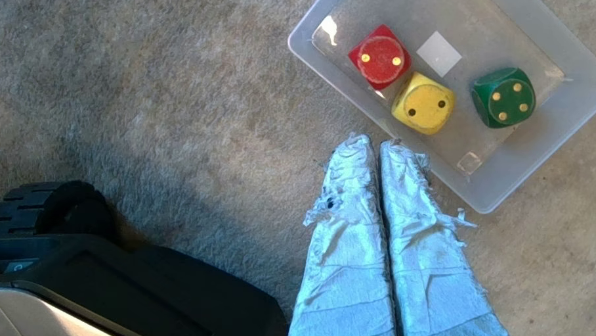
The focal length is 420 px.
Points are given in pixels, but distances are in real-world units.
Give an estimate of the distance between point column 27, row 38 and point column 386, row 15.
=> That's roughly 38.7 centimeters.
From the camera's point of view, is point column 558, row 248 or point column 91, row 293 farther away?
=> Point column 558, row 248 is the farther one.
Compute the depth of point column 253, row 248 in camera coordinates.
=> The depth is 54.0 centimeters.
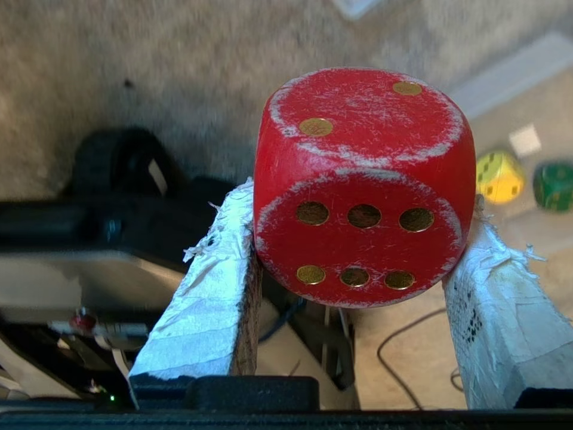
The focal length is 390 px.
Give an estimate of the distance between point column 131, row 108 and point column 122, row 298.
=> That's roughly 26.3 centimeters.
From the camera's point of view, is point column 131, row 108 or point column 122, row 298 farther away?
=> Point column 131, row 108 is the farther one.
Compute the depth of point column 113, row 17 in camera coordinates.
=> The depth is 45.3 centimeters.
